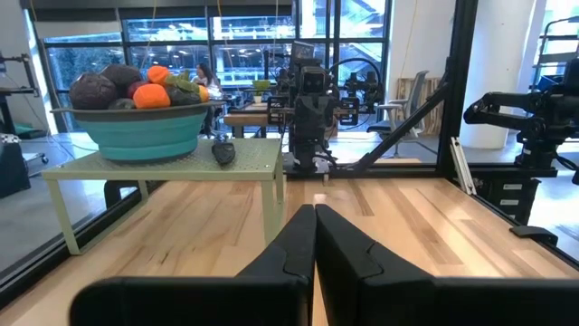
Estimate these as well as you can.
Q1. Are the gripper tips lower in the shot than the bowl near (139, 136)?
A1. yes

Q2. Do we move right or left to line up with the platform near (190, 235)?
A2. left

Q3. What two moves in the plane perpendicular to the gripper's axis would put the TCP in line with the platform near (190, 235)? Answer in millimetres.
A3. 181 to the left; 222 down

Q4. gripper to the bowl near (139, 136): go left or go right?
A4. left

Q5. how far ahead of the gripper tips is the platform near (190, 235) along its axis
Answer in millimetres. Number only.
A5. 324

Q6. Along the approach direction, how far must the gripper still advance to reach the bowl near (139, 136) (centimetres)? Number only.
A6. 28

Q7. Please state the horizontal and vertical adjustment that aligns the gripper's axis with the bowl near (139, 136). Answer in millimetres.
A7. 214 to the left; 40 down

